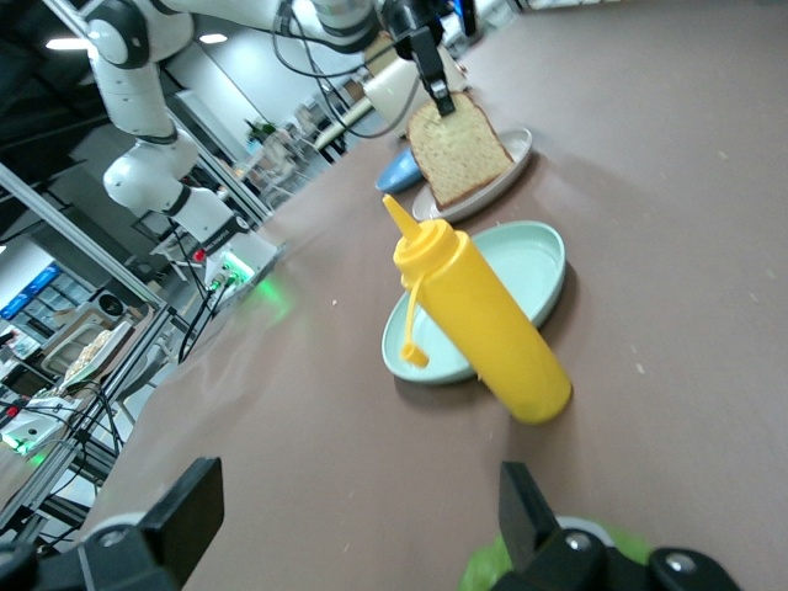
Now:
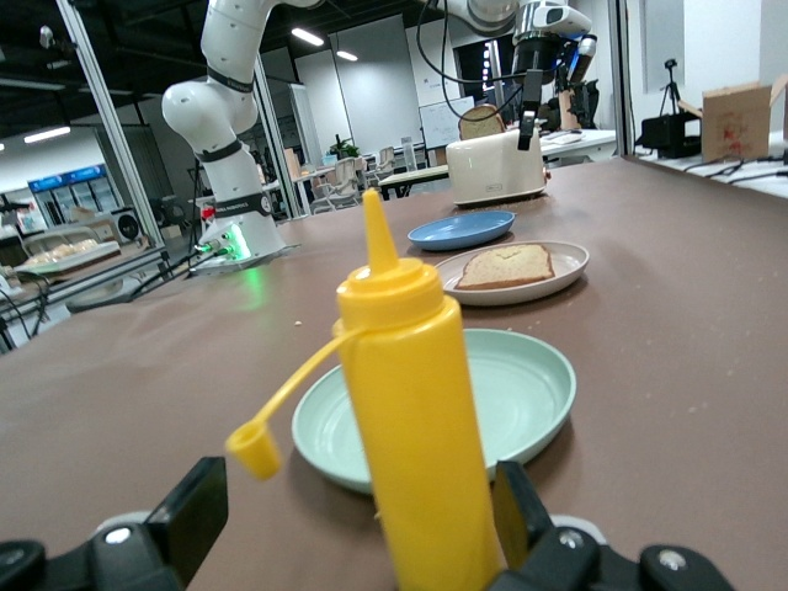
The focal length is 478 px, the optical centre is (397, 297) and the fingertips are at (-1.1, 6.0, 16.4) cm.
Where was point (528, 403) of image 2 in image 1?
[537, 268]
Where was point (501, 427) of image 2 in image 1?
[528, 293]
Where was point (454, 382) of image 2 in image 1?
[489, 276]
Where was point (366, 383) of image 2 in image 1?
[440, 306]
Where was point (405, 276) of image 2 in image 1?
[433, 232]
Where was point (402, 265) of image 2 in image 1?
[426, 226]
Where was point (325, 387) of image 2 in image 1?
[392, 329]
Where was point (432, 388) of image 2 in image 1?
[479, 285]
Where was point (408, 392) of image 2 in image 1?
[466, 295]
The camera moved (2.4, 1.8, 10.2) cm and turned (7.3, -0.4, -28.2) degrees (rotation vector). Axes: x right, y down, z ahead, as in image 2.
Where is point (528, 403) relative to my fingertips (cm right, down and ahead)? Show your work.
In image 1: (537, 268)
Lens distortion: small
Without the rotation = (537, 268) rotated by (-7.3, 0.4, 28.2) degrees = (524, 398)
Parallax in y = 398 - 403 = -5 px, too small to triangulate
Depth by eye ≈ 33.0 cm
Right of the camera = (x - centre x) × depth / focal length = (528 - 397) × 33.0 / 478 = 9.0 cm
Down from the camera = (y - centre y) × depth / focal length = (403 - 297) × 33.0 / 478 = 7.3 cm
From the fingertips = (right, down, depth) - fingertips = (9.0, 7.3, 33.0) - (-1.1, 6.0, 16.4) = (10.1, 1.3, 16.6) cm
Between the fingers? no
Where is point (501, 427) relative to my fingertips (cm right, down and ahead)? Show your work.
In image 1: (528, 293)
Lens distortion: small, but there's too little parallax to triangulate reliably
Depth by eye ≈ 31.1 cm
Right of the camera = (x - centre x) × depth / focal length = (501 - 397) × 31.1 / 478 = 6.8 cm
Down from the camera = (y - centre y) × depth / focal length = (427 - 297) × 31.1 / 478 = 8.5 cm
From the fingertips = (right, down, depth) - fingertips = (6.8, 8.5, 31.1) - (-1.1, 6.0, 16.4) = (7.9, 2.5, 14.7) cm
Between the fingers? no
